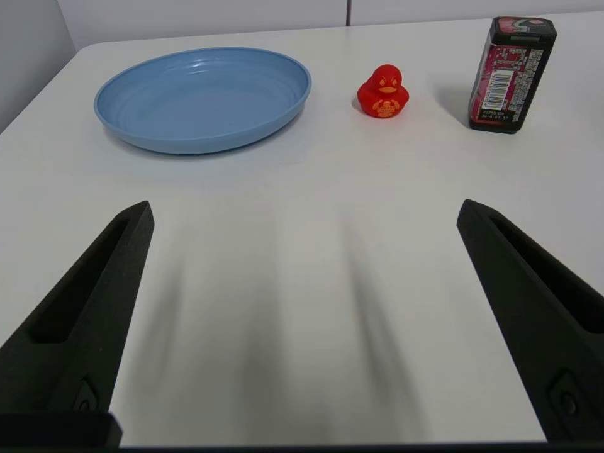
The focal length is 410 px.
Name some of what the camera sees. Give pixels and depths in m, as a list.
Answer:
- duck (383, 92): 0.363 m

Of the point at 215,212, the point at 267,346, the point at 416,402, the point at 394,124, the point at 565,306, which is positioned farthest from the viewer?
the point at 394,124

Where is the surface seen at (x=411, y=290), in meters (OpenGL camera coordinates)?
(0.060, -0.036, -0.227)

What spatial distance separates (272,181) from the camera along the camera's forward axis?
30.8 cm

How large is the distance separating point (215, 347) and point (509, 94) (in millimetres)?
292

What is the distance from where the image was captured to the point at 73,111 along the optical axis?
40.8cm

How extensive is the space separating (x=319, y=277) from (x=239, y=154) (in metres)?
0.149

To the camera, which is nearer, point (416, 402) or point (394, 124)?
point (416, 402)

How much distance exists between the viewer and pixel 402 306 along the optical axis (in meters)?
0.220

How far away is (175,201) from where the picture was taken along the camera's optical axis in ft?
0.956

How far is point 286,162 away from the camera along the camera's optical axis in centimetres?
32.7

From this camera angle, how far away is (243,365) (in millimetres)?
194

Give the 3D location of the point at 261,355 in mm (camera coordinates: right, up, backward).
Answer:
(-20, -64, -198)

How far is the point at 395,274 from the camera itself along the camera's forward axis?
0.237 metres

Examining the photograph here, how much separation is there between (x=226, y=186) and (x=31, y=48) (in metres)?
0.375

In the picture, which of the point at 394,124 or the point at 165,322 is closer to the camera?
the point at 165,322

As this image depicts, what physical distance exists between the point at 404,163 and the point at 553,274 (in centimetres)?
23.8

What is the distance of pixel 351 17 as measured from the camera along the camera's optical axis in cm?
57.7
